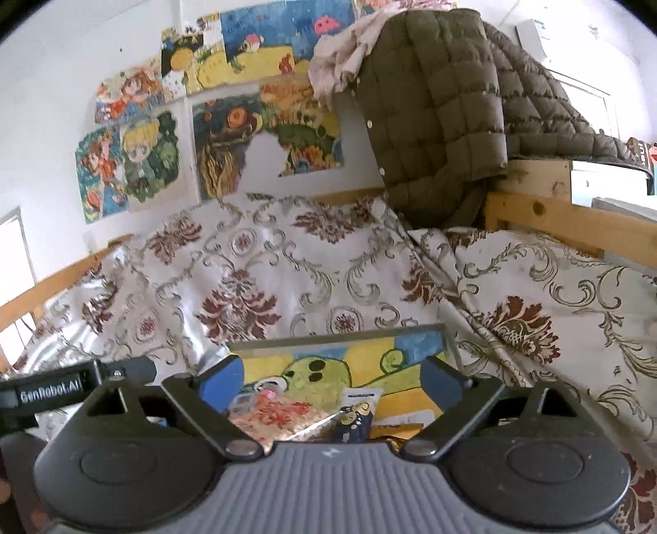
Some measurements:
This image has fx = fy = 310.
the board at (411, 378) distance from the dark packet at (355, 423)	12.5 centimeters.
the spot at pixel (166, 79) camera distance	83.1 centimeters.
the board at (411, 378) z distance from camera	36.8 centimeters.
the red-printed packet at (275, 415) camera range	26.4 centimeters.
